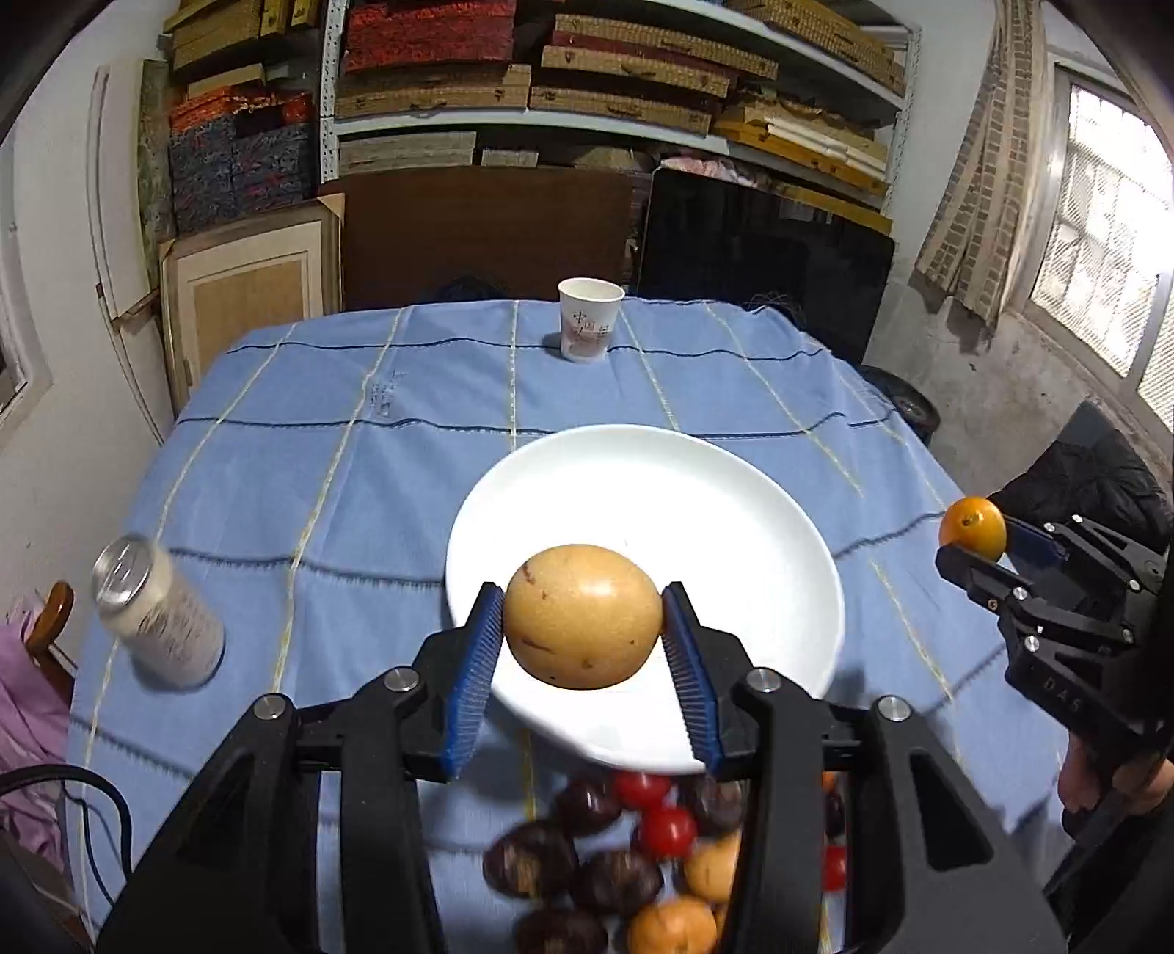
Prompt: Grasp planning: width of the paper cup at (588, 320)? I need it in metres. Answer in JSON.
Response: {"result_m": 0.062}

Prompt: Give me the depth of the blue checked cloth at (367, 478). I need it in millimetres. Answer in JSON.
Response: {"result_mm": 334}

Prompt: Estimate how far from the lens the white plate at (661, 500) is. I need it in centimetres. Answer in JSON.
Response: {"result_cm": 34.4}

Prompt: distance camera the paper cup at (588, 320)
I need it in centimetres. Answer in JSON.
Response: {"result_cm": 46.0}

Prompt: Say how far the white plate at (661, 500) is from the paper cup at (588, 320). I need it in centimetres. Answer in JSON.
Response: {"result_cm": 22.7}

